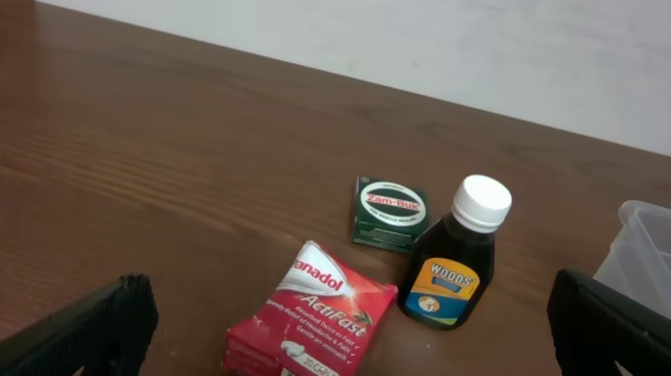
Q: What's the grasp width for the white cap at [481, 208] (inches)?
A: 1.1 in
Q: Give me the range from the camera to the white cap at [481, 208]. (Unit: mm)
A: 230 mm
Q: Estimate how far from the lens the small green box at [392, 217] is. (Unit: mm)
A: 335 mm
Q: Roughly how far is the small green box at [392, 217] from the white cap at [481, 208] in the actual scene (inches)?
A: 4.5 in
